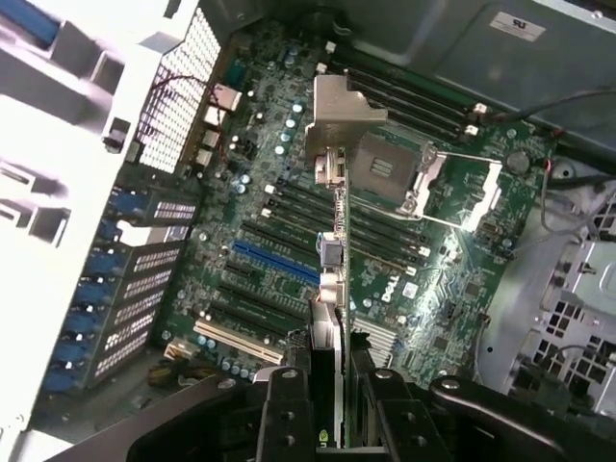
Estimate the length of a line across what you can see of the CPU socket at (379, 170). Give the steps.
Real span ≈ 4.7 cm
Endpoints: (371, 191), (392, 143)
Apparent span = √((392 − 371)² + (191 − 143)²) = 52 px
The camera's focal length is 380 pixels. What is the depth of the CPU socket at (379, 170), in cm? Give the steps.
Depth = focal length × real span / apparent span = 380 × 4.7 / 52 = 34.3 cm
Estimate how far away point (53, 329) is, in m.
0.21
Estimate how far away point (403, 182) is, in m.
0.35
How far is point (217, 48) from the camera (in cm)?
30.3
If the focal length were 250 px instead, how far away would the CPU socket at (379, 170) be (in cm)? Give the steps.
Depth = focal length × real span / apparent span = 250 × 4.7 / 52 = 22.6 cm
